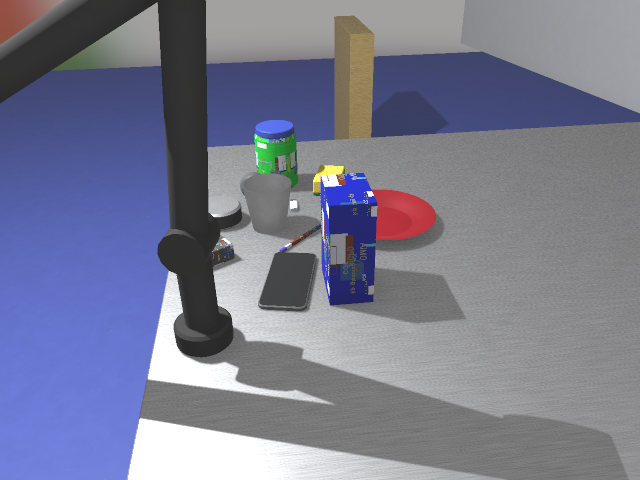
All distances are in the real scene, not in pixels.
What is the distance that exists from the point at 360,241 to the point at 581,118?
3460 mm

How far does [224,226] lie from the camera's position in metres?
1.037

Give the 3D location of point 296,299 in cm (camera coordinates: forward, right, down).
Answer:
(84.2, -3.6, 9.0)

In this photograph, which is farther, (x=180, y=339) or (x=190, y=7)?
(x=180, y=339)

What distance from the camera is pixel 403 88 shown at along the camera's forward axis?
4.381 meters

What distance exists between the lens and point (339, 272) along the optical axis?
0.811 meters

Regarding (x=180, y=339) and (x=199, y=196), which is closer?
(x=199, y=196)

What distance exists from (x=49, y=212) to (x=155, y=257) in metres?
0.739

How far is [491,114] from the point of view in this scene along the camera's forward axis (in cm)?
380.1

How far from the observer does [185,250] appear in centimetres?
66.4

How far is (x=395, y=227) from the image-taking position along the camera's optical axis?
103.5 centimetres

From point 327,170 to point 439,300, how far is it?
1.480 feet

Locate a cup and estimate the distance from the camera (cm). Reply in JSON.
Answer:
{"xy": [267, 205], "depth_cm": 98.7}

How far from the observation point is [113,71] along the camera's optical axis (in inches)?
196.68

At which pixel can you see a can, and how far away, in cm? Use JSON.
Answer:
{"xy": [225, 211], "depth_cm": 103.4}

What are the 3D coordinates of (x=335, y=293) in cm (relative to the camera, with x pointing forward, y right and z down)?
(82.9, 2.3, 8.0)

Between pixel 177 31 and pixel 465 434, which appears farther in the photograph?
pixel 465 434

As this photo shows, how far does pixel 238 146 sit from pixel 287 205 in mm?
458

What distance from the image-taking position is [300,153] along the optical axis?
1.367m
